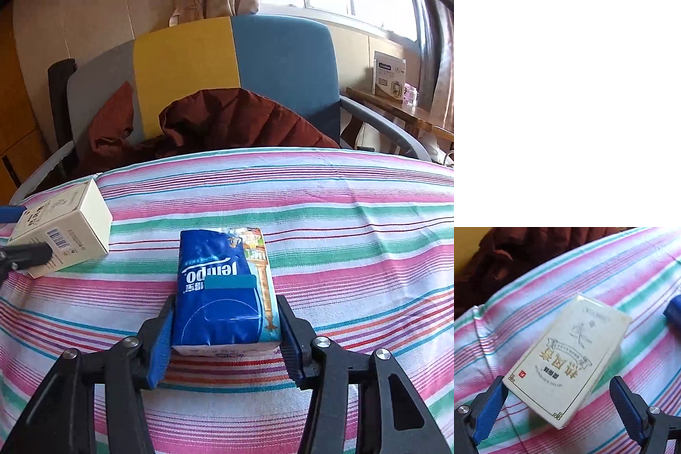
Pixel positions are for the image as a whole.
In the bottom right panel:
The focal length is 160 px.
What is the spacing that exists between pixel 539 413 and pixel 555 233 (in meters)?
0.389

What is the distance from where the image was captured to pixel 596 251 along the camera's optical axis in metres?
0.236

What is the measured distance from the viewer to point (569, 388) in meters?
0.092

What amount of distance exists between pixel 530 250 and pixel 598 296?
0.260 metres

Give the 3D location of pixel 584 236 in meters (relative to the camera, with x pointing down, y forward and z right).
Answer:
(-0.267, 0.343, 0.047)

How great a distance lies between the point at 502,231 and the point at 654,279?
32.8 cm

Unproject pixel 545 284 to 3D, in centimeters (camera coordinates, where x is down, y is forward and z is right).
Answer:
(-7.8, 21.0, -3.0)

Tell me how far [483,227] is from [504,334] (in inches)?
23.60

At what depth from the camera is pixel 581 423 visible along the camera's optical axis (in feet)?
0.408

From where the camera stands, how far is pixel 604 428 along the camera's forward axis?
12.0 centimetres

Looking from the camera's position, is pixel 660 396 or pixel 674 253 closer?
pixel 660 396

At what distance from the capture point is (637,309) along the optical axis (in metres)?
0.174

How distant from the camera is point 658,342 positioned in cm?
15.2

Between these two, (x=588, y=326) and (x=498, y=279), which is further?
(x=498, y=279)

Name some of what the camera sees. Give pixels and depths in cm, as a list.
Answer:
- striped cloth (639, 278): 19.9 cm

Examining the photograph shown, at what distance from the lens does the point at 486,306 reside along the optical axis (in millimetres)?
211

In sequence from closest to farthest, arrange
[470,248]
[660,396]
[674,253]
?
[660,396], [674,253], [470,248]

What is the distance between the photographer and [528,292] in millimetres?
207
